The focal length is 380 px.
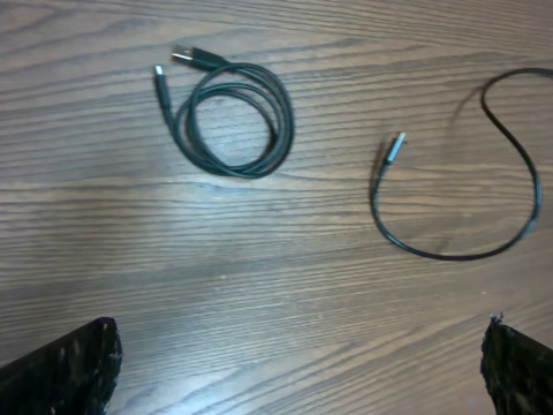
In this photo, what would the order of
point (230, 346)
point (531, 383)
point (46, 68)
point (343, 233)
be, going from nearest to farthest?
point (531, 383) → point (46, 68) → point (230, 346) → point (343, 233)

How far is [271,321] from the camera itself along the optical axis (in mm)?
327

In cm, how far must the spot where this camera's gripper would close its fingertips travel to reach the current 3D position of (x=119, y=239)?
23.2

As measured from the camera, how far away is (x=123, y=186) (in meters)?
0.290

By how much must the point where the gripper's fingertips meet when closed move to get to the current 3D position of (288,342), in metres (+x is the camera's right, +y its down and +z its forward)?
(0.004, 0.086, 0.237)

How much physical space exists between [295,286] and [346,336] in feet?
0.237

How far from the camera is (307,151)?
0.329 metres

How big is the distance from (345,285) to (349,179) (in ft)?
0.323

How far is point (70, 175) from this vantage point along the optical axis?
0.920 ft

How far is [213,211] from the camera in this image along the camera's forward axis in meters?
0.309

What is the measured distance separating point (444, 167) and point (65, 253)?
344 millimetres

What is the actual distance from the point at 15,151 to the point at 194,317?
0.174 meters

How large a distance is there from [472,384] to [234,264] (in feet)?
0.992

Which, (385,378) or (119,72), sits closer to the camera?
(119,72)

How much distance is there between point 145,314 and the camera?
0.298 meters

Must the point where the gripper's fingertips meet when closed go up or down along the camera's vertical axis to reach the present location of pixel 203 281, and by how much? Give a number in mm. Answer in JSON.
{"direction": "down", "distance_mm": 26}

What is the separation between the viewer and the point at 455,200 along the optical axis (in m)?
0.377

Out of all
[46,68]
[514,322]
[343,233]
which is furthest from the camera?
[514,322]

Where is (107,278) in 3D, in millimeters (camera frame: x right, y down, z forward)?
(-125, 53, 290)

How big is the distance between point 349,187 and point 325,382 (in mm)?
182

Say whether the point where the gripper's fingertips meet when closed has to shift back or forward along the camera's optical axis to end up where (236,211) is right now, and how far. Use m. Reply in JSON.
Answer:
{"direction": "forward", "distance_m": 0.219}

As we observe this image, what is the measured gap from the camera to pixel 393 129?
1.157 ft

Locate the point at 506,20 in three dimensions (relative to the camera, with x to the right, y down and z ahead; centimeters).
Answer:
(25.2, -20.5, 38.7)

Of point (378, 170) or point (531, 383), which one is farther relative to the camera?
point (378, 170)

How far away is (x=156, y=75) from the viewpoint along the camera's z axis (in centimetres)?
29.3

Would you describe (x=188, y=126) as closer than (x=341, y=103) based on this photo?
Yes

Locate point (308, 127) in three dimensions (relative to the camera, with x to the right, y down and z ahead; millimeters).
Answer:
(28, -71, 329)
